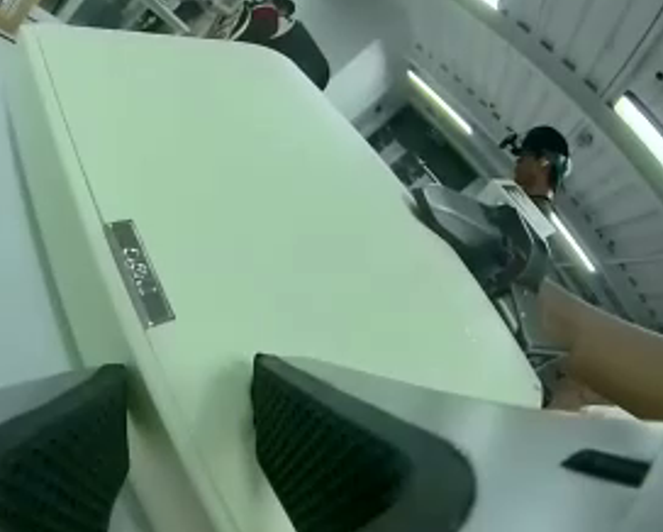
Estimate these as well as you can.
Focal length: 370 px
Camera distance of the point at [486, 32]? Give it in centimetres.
Approximately 334.1 centimetres.
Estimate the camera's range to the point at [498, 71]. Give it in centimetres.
Approximately 381.3 centimetres.
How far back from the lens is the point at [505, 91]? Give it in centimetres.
Approximately 402.5 centimetres.
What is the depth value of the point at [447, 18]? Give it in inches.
Approximately 144.8 inches.
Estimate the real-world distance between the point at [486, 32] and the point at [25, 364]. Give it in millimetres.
Approximately 4293 millimetres.
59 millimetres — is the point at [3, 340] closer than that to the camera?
No.
